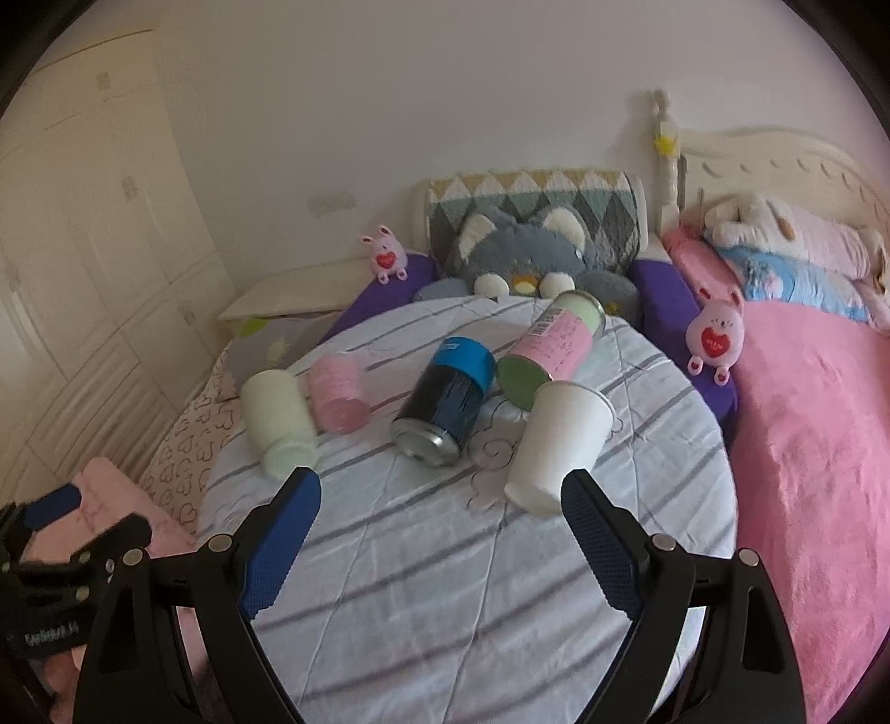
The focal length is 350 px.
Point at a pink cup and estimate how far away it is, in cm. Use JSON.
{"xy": [341, 408], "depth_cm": 33.2}
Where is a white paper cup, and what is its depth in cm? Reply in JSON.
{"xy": [573, 418], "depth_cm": 23.5}
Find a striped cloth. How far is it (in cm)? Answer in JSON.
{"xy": [428, 602], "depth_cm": 21.0}
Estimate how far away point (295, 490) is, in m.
0.10
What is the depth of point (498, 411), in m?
0.33
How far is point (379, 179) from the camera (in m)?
1.16
